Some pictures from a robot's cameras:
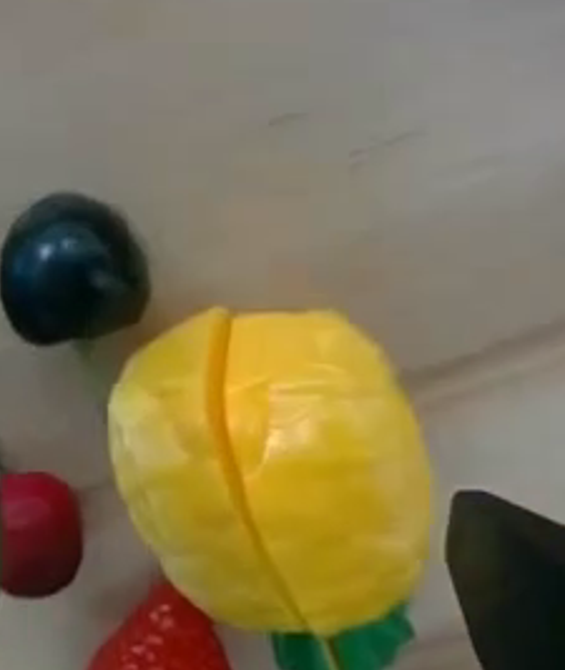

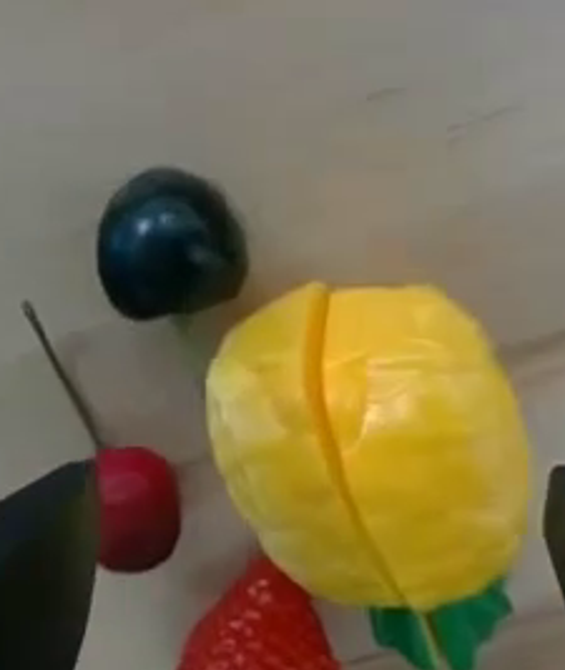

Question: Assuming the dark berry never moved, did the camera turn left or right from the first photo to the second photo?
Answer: Left.

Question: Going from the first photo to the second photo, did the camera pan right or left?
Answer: Left.

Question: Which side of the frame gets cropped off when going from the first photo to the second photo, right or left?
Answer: Right.

